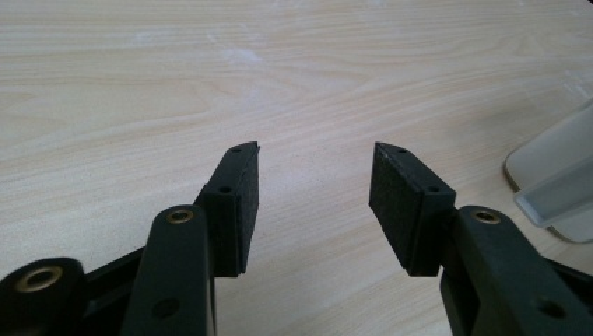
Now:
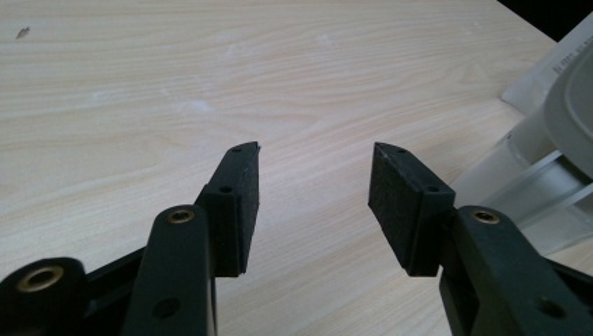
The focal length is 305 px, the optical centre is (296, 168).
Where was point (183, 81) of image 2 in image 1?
[230, 29]
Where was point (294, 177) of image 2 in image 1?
[348, 135]
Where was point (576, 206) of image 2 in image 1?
out of view
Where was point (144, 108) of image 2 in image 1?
[191, 53]
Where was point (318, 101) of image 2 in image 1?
[369, 60]
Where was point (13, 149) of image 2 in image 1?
[59, 83]
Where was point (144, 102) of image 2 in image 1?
[190, 47]
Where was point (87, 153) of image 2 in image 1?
[134, 93]
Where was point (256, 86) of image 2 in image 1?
[305, 40]
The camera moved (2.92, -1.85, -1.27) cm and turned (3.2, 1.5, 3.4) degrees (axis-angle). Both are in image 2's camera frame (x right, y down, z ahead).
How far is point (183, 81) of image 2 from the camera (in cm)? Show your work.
Same point in image 1: (230, 29)
Lens distortion: small
Corrected for the turn = (230, 29) rotated by (-3.2, -1.5, -3.4) degrees = (216, 53)
Shift in x = 216 - 183 = 33 px
Pixels from centre = 216 - 296 = -80 px
Depth = (focal length * move right - pixels from centre * move ahead) / shift = (305 * 2.92 - (-80) * (-1.27)) / 33 = (890.6 - 101.6) / 33 = 789 / 33 = 23.9 cm
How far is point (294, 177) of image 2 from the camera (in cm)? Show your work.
Same point in image 1: (348, 135)
Lens distortion: small
Corrected for the turn = (348, 135) rotated by (-3.2, -1.5, -3.4) degrees = (338, 149)
Shift in x = 338 - 294 = 44 px
Pixels from centre = 338 - 296 = 42 px
Depth = (focal length * move right - pixels from centre * move ahead) / shift = (305 * 2.92 - 42 * (-1.27)) / 44 = (890.6 - (-53.34)) / 44 = 943.94 / 44 = 21.5 cm
